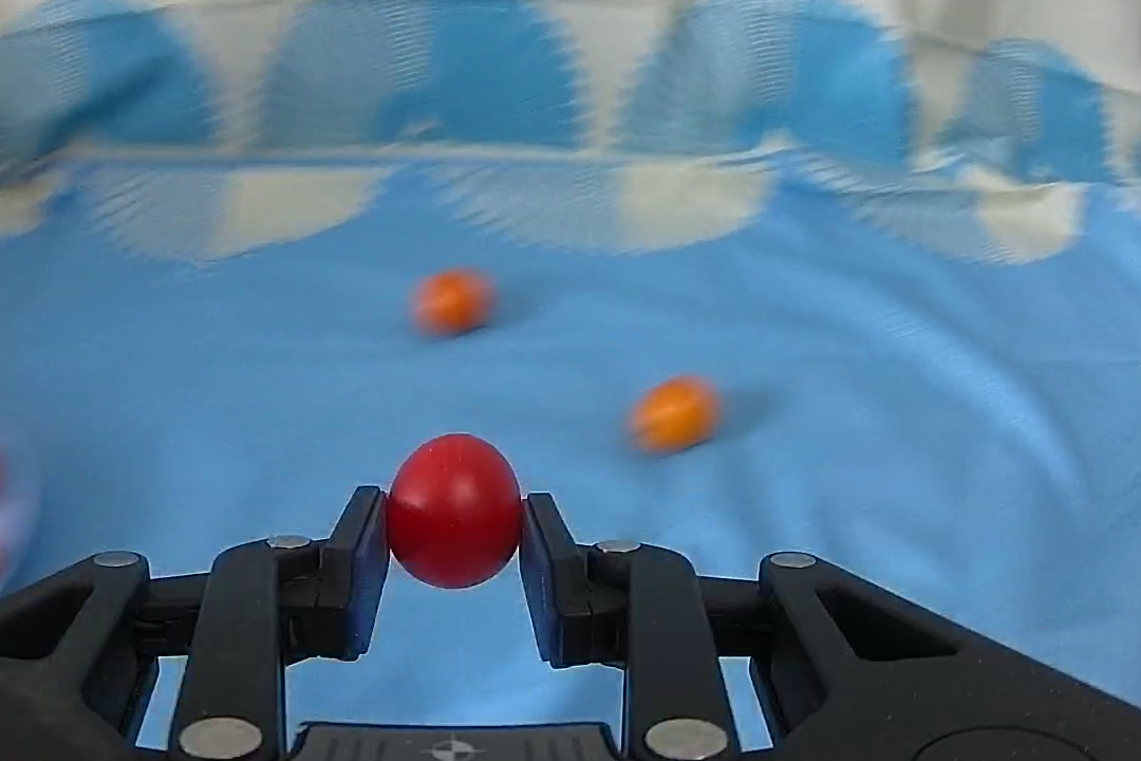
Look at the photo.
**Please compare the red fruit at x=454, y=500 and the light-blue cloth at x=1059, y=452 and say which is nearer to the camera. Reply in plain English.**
I'd say the red fruit.

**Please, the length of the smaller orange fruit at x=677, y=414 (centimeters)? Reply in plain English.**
4.6 centimetres.

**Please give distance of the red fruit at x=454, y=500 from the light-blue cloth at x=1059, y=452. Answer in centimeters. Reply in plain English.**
approx 37.7 centimetres

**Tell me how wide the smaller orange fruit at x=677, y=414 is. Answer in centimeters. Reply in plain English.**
Looks like 3.3 centimetres.

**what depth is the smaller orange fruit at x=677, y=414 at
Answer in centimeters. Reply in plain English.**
About 35.9 centimetres from the camera.

